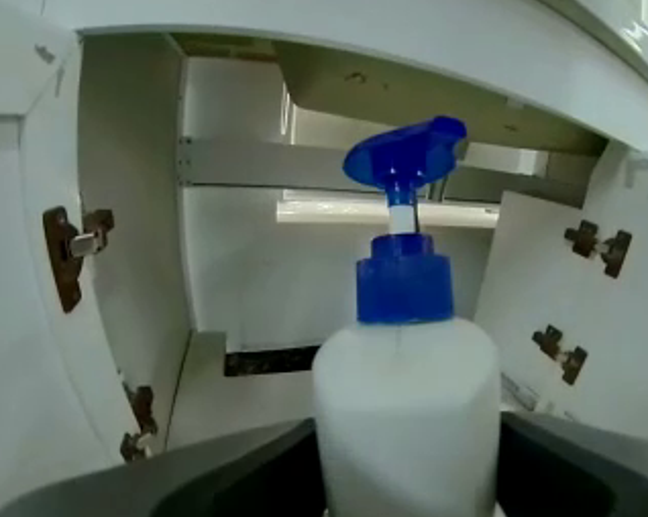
> If I'm looking through this camera, how far away is the surface at column 616, row 277? A rough figure will do.
0.27 metres
> In this picture, how far from the camera is the surface at column 510, row 11? A rough figure will do.
0.17 metres
> How far away from the viewer does the surface at column 418, row 361 sit? A rough figure will do.
0.07 metres
> Along the viewing direction, how far away is the surface at column 520, row 294? A rough figure will do.
0.46 metres
